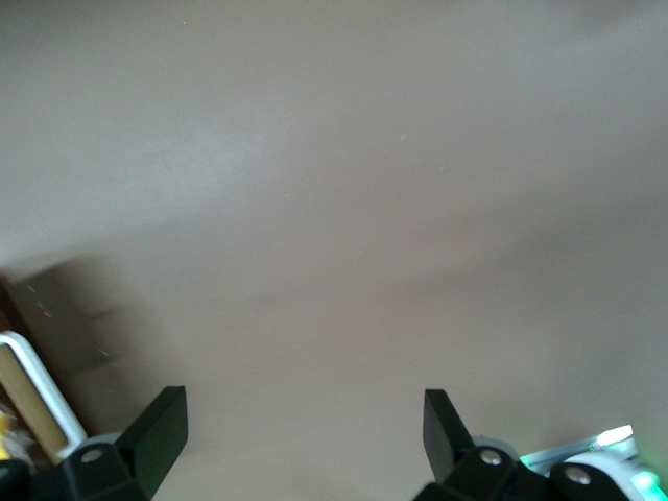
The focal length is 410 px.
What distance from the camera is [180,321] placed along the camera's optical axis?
60.9cm

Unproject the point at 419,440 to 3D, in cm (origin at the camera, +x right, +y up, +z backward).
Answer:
(12.9, -29.7, -63.1)

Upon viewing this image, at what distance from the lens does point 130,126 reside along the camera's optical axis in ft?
1.811

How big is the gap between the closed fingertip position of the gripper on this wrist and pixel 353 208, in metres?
0.417

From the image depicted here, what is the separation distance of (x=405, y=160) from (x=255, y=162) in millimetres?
205

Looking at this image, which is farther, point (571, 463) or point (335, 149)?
point (335, 149)

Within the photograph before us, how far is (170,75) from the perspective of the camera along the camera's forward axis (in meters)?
0.536

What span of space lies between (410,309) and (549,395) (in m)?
0.252

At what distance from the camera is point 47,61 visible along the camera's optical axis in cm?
53.9

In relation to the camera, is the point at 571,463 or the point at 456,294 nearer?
the point at 571,463

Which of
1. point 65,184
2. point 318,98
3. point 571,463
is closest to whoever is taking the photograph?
point 571,463

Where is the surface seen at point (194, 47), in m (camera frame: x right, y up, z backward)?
(-0.187, 0.269, -0.527)

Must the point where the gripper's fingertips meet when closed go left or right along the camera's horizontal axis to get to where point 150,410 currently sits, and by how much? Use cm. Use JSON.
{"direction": "left", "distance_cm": 4.9}

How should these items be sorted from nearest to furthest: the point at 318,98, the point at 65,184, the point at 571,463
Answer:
the point at 571,463, the point at 318,98, the point at 65,184

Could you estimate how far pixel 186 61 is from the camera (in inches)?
20.92

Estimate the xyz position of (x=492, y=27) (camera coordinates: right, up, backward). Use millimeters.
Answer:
(196, 283, -505)

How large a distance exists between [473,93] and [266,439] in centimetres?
59.8

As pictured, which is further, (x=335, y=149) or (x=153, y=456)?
(x=335, y=149)

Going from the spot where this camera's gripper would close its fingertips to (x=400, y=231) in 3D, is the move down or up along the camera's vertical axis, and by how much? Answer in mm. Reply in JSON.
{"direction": "up", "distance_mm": 89}

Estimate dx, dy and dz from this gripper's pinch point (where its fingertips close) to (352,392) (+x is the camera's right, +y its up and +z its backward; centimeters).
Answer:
(3.5, -15.7, -45.6)

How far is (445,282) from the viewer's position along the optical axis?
57.6 cm

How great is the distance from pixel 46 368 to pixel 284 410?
0.385m

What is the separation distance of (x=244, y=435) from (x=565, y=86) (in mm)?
686

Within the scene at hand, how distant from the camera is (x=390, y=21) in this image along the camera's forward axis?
510 millimetres

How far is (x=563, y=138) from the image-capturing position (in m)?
0.528

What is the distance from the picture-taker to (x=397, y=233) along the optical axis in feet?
1.854

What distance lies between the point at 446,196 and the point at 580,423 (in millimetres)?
409
